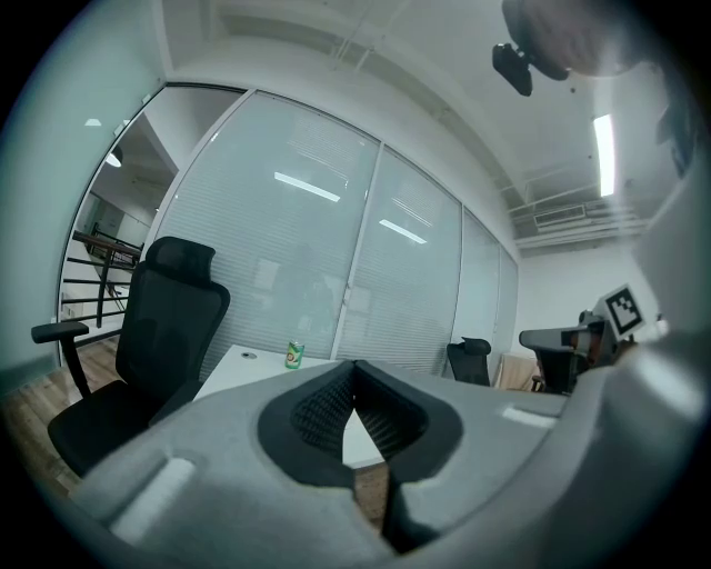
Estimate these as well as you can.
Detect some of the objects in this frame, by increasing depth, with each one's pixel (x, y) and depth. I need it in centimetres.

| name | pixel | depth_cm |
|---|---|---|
| green soda can | [294, 352] | 61.5 |
| black office chair | [468, 359] | 123.3 |

